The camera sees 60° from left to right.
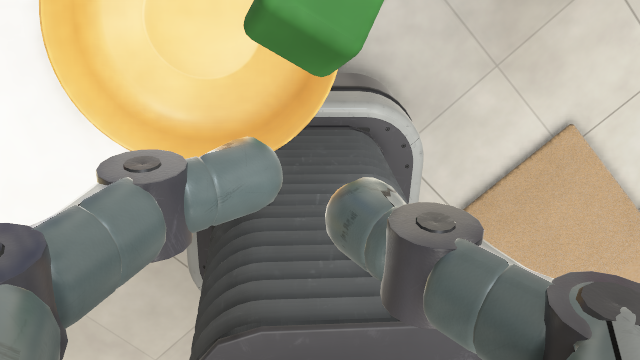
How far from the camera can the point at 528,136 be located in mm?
1357

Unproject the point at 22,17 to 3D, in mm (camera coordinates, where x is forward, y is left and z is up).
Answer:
(349, 189, 103)

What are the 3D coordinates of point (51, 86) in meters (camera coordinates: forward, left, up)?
(0.370, 0.180, 0.063)

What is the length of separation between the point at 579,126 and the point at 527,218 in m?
0.264

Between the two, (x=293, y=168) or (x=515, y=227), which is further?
(x=515, y=227)

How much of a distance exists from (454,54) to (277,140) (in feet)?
3.257

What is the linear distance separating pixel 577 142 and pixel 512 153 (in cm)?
15.6

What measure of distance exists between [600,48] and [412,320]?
4.497 feet

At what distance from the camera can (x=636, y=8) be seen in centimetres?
124.2

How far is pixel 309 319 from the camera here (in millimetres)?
535

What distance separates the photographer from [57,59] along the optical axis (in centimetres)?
31.6

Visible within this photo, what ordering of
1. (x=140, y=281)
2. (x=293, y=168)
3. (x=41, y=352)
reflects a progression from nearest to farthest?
(x=41, y=352) → (x=293, y=168) → (x=140, y=281)

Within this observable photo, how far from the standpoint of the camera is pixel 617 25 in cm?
125.6

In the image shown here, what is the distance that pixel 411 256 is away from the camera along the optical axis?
101mm

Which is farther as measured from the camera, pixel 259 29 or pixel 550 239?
pixel 550 239

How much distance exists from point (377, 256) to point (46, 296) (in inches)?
2.36

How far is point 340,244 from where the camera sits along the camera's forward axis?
0.393ft

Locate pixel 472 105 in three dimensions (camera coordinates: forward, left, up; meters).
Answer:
(1.308, -0.362, 0.177)

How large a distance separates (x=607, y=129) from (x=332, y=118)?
776 mm

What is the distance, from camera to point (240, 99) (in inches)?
14.65

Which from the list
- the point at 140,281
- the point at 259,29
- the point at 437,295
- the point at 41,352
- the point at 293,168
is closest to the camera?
the point at 41,352

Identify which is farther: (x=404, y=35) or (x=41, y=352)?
(x=404, y=35)

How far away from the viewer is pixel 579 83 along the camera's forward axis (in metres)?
1.309
